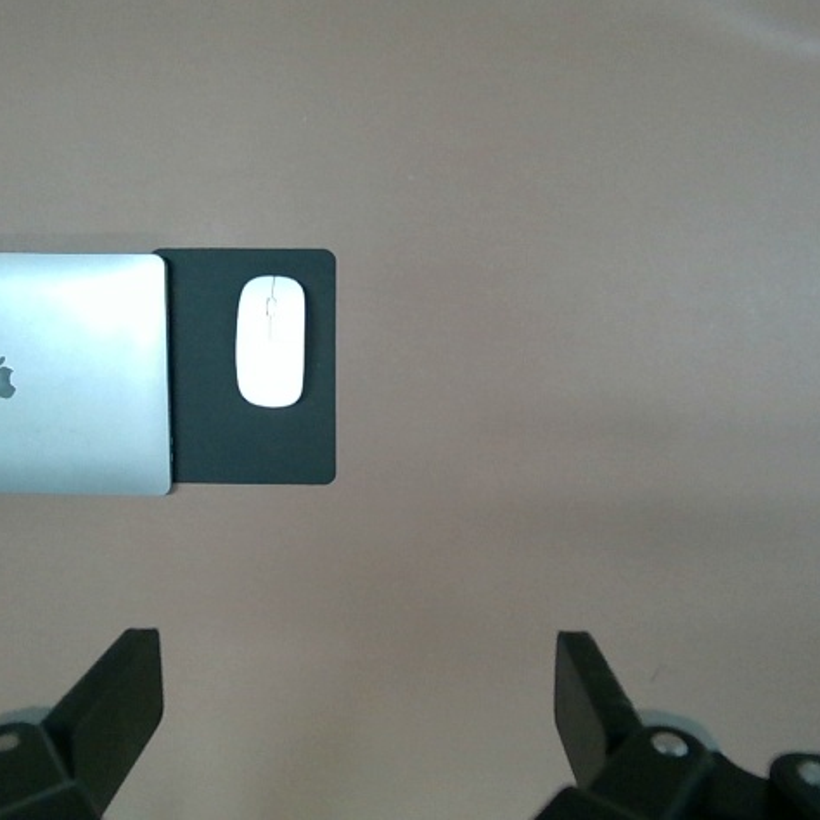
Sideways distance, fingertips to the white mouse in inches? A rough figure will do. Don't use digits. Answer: Left: four inches
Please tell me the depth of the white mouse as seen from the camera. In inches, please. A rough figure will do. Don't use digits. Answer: Twenty-three inches
